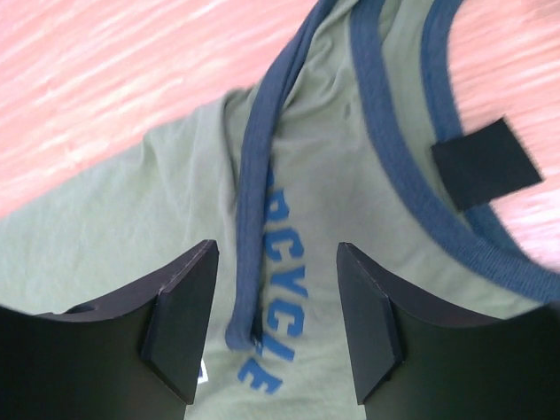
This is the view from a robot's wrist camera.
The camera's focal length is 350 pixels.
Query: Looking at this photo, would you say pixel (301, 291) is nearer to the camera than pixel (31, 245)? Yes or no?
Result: yes
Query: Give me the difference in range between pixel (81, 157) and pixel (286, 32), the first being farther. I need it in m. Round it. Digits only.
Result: 0.07
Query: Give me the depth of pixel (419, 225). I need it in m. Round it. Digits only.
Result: 0.19
